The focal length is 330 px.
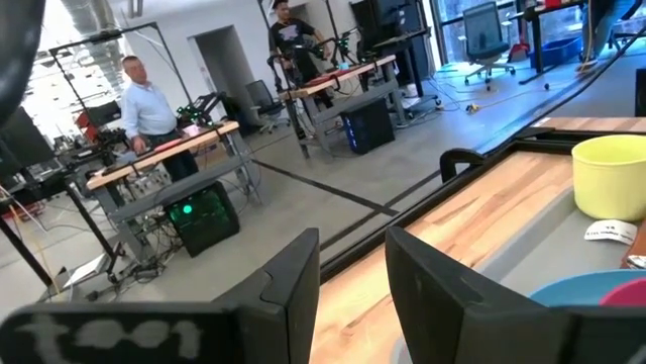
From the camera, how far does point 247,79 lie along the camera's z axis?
6046 millimetres

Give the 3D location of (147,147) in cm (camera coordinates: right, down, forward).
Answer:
(-164.2, -35.4, 301.4)

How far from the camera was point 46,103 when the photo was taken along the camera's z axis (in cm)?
386.9

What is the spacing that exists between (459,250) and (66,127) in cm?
495.1

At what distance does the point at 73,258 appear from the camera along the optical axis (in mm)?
3192

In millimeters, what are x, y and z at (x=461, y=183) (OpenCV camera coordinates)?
(264, -4, 630)

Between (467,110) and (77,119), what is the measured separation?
4817mm

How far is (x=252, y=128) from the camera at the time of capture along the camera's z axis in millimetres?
6424

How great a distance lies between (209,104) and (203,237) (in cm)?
136.6

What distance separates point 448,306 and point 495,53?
5951 mm

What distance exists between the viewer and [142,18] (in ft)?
17.344

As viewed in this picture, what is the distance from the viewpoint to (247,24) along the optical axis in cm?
582.2

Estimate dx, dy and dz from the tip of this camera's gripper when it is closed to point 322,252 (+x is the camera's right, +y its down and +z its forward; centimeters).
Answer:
(-2.8, 43.3, 210.9)

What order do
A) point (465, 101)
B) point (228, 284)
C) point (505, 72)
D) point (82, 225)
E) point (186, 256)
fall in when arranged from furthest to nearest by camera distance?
point (505, 72)
point (465, 101)
point (82, 225)
point (186, 256)
point (228, 284)

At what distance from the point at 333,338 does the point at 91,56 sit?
4816mm

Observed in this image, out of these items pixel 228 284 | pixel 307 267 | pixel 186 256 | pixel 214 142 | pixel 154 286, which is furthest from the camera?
pixel 214 142

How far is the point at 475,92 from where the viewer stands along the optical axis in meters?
4.611

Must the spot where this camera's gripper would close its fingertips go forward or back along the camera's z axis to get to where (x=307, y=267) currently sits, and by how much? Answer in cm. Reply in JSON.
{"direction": "back", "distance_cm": 3.3}

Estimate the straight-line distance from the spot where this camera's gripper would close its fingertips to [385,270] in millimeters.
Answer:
396

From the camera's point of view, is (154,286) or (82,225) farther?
(82,225)

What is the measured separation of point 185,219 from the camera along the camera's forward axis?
273.1cm

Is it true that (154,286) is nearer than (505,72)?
Yes

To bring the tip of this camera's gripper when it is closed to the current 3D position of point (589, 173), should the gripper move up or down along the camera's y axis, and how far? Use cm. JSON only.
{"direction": "up", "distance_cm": 3.4}

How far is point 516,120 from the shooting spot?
3.264 meters

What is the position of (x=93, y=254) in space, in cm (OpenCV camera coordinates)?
(-223.4, 66.4, 312.2)

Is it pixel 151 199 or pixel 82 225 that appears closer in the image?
pixel 151 199

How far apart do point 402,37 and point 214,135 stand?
2.798 m
